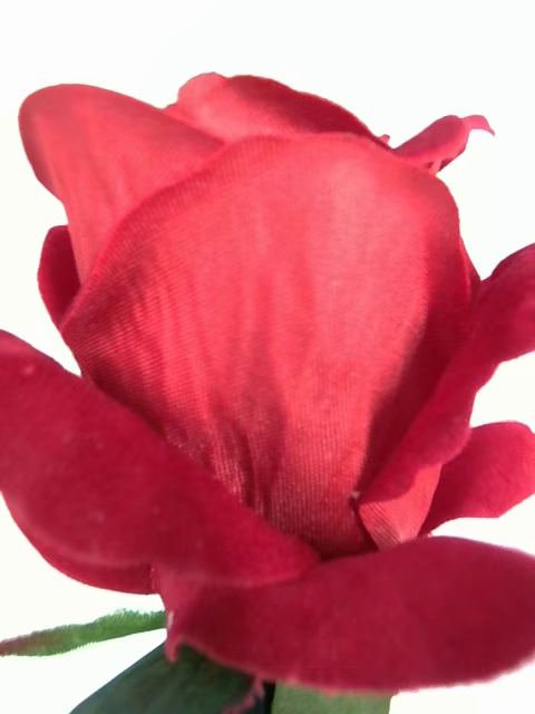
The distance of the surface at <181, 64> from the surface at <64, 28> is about 5.7cm.
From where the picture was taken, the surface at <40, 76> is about 20.9cm away.
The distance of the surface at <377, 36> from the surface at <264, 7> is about 7.4cm.
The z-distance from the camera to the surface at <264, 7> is 24.6cm.
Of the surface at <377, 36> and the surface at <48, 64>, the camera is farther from the surface at <377, 36>.
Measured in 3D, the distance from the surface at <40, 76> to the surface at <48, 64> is 0.8cm.
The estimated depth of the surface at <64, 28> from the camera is 21.2cm.
